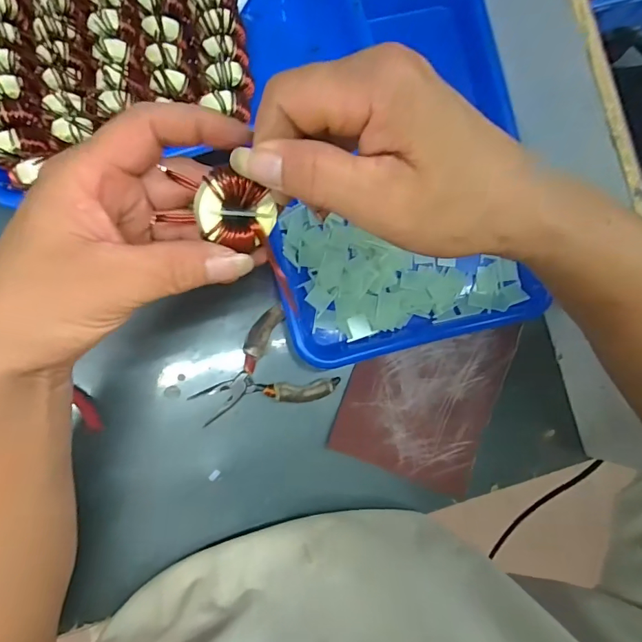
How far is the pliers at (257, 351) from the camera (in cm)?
37.8
